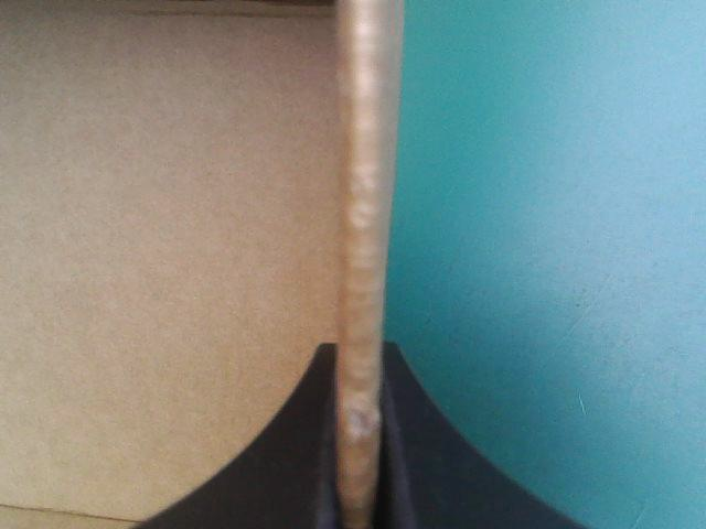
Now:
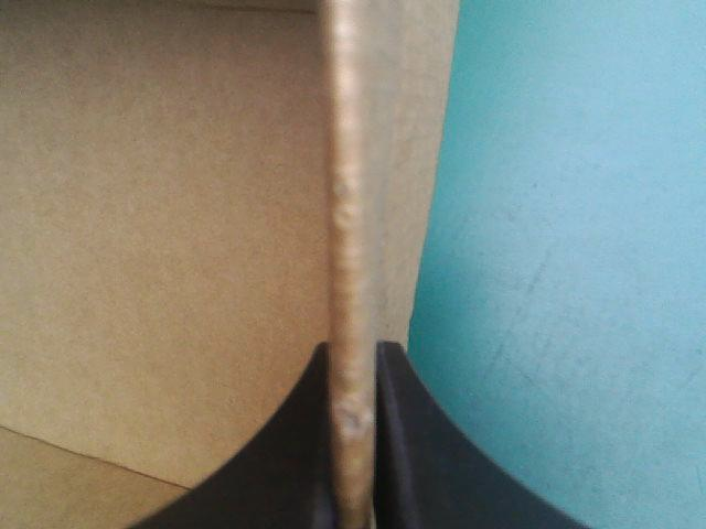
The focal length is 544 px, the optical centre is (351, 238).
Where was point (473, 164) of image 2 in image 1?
[401, 181]
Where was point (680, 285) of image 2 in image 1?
[552, 255]
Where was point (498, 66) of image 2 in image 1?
[416, 104]
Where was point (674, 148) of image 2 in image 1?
[546, 149]
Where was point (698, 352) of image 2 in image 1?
[568, 304]
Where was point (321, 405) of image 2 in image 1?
on the gripper
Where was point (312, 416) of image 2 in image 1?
on the gripper
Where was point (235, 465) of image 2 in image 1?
on the gripper
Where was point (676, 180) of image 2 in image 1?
[548, 173]
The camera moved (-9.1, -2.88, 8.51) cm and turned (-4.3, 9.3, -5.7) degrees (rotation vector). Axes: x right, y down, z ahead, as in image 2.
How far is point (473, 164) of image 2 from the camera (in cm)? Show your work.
Match in image 1: (401, 181)
Lens distortion: small
Corrected for the turn = (401, 181) rotated by (4.3, -9.3, 5.7) degrees = (320, 140)
Shift in x = 320 − 473 = -153 px
Pixels from centre = 320 − 351 = -31 px
Depth = (focal length × move right − pixels from centre × move ahead) / shift = (544 × (-9.1) − (-31) × 8.51) / (-153) = (-4950.4 − (-263.81)) / (-153) = -4686.59 / (-153) = 30.6 cm
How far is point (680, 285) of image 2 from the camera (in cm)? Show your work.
Match in image 1: (552, 255)
Lens distortion: small
Corrected for the turn = (552, 255) rotated by (4.3, -9.3, 5.7) degrees = (456, 229)
Shift in x = 456 − 680 = -224 px
Pixels from centre = 456 − 351 = 105 px
Depth = (focal length × move right − pixels from centre × move ahead) / shift = (544 × (-9.1) − 105 × 8.51) / (-224) = (-4950.4 − 893.55) / (-224) = -5843.95 / (-224) = 26.1 cm
